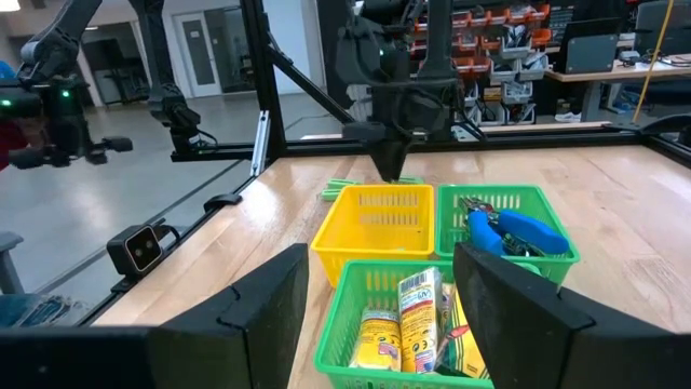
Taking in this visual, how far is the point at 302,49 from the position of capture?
4194 millimetres

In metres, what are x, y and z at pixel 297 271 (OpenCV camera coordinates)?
(-0.012, 0.019, 0.088)

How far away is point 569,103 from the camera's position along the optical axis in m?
2.22

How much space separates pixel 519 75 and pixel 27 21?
200.64 inches

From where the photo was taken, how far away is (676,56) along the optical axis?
2.02 m

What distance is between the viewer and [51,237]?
8.078 ft

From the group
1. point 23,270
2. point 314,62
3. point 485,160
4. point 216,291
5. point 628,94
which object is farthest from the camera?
point 314,62

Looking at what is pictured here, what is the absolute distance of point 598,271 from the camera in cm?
34.4

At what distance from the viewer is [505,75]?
215.8 centimetres

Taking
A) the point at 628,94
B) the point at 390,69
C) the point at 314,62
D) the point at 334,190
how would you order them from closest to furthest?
the point at 390,69 < the point at 334,190 < the point at 628,94 < the point at 314,62

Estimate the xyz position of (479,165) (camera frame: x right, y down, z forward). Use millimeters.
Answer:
(249, -57, 640)

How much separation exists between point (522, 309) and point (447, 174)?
1.870 feet

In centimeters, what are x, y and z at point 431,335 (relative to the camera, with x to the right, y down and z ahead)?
(5.8, 9.2, 23.1)

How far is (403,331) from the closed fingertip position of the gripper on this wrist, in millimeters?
167

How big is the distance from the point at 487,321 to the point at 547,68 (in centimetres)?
248.7

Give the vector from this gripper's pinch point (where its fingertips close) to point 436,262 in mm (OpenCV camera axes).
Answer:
(67, 36, 183)

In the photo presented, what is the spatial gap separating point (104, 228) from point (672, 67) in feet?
11.82

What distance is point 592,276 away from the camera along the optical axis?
0.34 meters

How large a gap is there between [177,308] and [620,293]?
0.43m

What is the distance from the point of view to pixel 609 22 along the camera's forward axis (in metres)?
1.87

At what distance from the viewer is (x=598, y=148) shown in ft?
2.14

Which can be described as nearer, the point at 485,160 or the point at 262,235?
the point at 262,235

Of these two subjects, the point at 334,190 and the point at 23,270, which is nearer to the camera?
the point at 334,190

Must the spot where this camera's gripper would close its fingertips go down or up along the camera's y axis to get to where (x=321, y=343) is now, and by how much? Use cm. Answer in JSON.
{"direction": "down", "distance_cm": 7.7}

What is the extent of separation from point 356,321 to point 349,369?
0.08m

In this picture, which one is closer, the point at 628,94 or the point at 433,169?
the point at 433,169

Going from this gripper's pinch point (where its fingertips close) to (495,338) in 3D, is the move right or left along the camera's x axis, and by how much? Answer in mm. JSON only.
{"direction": "right", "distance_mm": 25}
